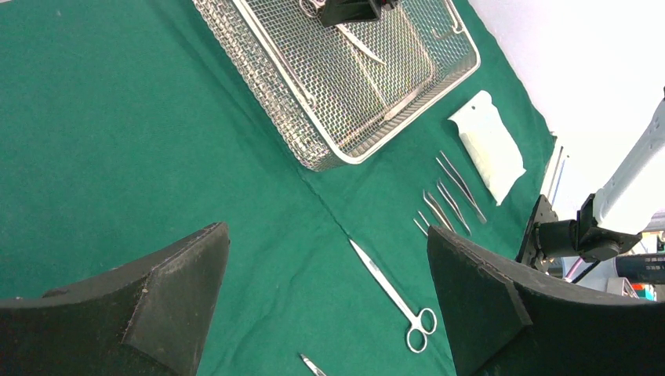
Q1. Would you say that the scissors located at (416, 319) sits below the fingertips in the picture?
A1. Yes.

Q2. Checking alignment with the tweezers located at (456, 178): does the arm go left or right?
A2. Right.

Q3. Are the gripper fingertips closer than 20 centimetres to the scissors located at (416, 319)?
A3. No.

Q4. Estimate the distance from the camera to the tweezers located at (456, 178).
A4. 51.2 centimetres.

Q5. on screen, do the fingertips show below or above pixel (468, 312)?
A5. Above.

